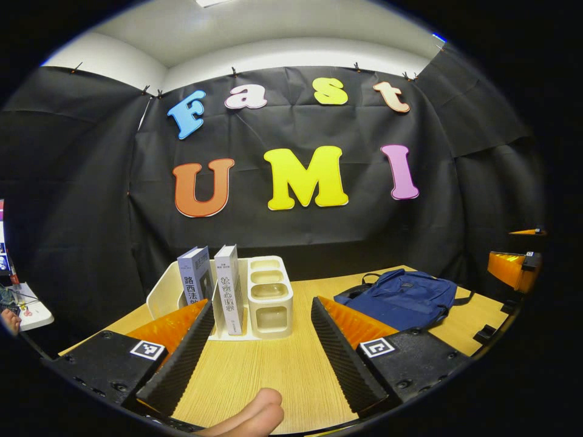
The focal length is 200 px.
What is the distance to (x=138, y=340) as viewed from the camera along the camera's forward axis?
0.052 m

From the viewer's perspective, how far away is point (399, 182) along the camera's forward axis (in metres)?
0.738

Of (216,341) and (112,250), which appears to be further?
(112,250)

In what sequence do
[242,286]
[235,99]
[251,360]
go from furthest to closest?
[235,99]
[242,286]
[251,360]

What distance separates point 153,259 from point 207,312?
2.863 feet

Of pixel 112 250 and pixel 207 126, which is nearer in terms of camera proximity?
pixel 112 250

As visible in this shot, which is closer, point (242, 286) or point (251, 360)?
point (251, 360)

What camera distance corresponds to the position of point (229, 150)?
0.784 m

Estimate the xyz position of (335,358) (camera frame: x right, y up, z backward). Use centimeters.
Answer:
(3.0, -9.0, -8.1)

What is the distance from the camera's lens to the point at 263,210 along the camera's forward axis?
0.786 metres

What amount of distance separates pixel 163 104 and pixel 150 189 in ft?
2.098

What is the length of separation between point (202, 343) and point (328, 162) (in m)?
0.807

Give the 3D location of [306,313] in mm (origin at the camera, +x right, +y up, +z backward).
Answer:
(55, -309, -493)

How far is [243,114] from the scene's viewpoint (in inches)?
31.01

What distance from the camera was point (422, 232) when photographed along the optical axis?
2.307 feet

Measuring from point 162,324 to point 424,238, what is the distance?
35.62 inches

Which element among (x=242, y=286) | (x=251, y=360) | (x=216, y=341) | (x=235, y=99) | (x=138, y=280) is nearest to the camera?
(x=251, y=360)

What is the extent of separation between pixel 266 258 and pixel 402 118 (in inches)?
38.28

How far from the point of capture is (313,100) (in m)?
0.779

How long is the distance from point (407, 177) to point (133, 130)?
1.407m

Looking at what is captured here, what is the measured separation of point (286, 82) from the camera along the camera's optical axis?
0.783m

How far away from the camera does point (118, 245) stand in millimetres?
611

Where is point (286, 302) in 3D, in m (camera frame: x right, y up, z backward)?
(-0.004, -0.190, -0.352)
